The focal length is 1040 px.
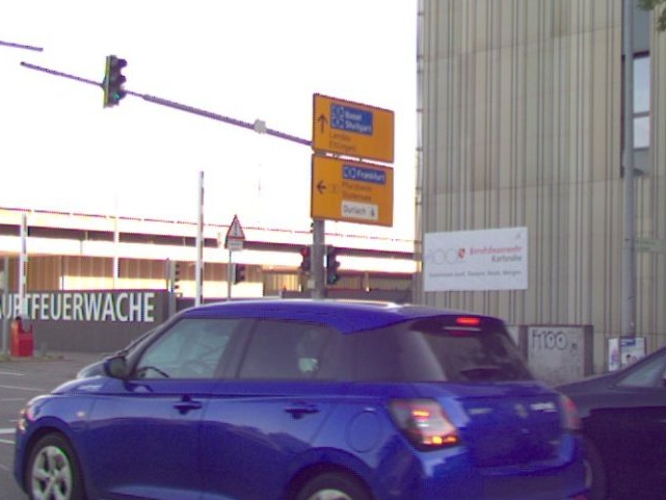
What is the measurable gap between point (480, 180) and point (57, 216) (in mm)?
39199

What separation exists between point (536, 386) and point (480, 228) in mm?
23061

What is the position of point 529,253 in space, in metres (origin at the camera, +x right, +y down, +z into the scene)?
(5.17, 0.08, 27.05)

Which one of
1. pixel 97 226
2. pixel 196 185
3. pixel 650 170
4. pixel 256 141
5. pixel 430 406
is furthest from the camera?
pixel 97 226

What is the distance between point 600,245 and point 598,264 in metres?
0.47

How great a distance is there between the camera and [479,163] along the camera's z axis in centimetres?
2820

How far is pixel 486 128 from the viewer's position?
28.2 metres

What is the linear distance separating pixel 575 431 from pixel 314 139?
54.4ft

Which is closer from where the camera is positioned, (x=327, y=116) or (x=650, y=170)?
(x=327, y=116)

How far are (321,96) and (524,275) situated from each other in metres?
8.28

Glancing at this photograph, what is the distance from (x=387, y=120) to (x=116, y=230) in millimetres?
42316

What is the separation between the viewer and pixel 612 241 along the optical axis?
25.4m

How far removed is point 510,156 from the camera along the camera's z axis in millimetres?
27511

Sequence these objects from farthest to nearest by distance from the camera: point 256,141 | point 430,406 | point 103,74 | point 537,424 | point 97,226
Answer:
1. point 97,226
2. point 256,141
3. point 103,74
4. point 537,424
5. point 430,406

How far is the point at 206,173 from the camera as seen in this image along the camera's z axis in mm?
32056

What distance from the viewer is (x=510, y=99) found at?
90.9ft

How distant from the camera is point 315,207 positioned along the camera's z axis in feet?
71.3

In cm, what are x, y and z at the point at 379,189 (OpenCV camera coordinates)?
(106, -130, 2304)

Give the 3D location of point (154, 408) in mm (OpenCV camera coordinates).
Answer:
(-1028, 888, 5989)

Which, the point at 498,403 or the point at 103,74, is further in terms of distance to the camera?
the point at 103,74

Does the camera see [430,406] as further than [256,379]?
No

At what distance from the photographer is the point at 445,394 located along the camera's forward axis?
489 cm

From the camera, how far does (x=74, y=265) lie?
173 ft
